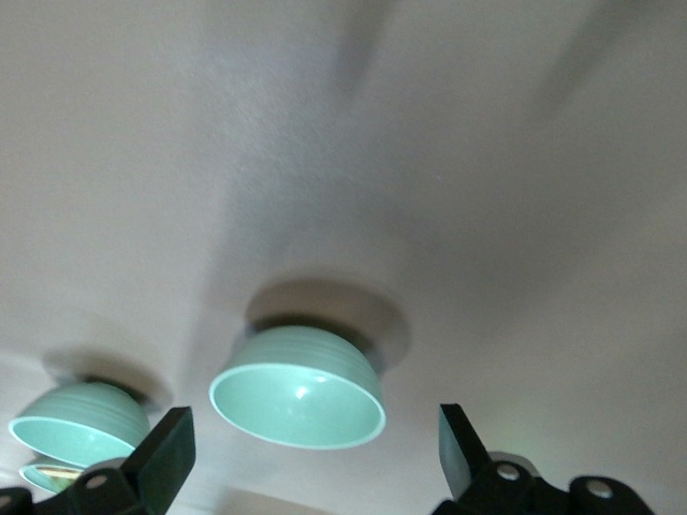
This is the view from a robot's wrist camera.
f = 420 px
### how far forward must the claw go to be level with the green bowl located at (82, 424)
Use a full sentence.
Only counting the approach direction, the green bowl located at (82, 424) is forward of the fingertip plane by 8.3 inches.

### to reach the green bowl located at (82, 424) do the jaws go right?
Nope.

### vertical offset, wrist-cam image, gripper line to the green bowl located at (82, 424)
Use a full sentence.
In the wrist camera image, the vertical offset of the green bowl located at (82, 424) from the gripper's pointing line is 4.7 inches down.

